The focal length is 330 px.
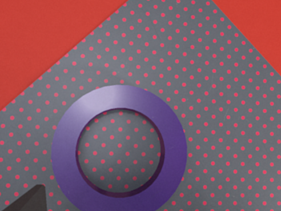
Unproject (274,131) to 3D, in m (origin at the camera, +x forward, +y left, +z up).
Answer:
(0.322, -0.131, -0.026)

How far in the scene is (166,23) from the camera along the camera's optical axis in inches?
12.58

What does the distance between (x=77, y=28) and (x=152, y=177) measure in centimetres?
15.4

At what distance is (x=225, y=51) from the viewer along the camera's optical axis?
1.061 feet

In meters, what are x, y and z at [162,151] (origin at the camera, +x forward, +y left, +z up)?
(0.299, -0.020, -0.041)

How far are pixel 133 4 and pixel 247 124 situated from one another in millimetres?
160

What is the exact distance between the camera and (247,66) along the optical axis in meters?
0.324

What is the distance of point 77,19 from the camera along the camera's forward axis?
12.31 inches

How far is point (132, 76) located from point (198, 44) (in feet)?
0.235

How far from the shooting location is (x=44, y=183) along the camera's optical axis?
0.975 ft

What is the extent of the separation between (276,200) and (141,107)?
161 millimetres

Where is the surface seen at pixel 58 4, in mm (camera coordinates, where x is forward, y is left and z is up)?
(312, 76, 94)

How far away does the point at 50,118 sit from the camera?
0.302 metres

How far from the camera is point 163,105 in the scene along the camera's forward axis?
0.289 m

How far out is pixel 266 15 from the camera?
332mm

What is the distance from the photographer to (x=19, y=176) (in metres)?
0.296
